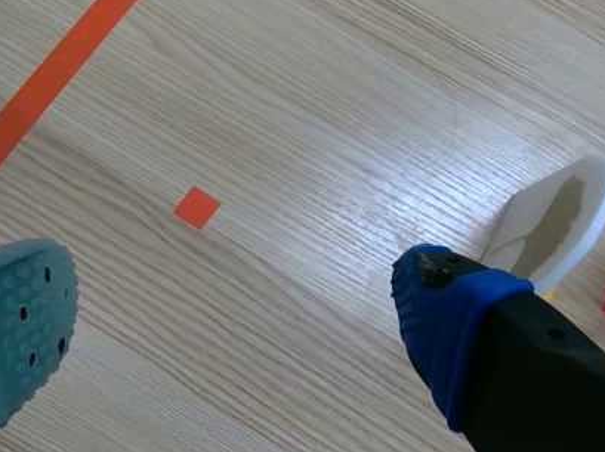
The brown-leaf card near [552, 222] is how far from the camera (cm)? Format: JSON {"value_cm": 27.8}
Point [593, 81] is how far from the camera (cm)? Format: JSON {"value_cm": 39.5}
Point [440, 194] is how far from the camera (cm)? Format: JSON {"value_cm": 35.7}
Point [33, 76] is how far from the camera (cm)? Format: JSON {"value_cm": 34.4}
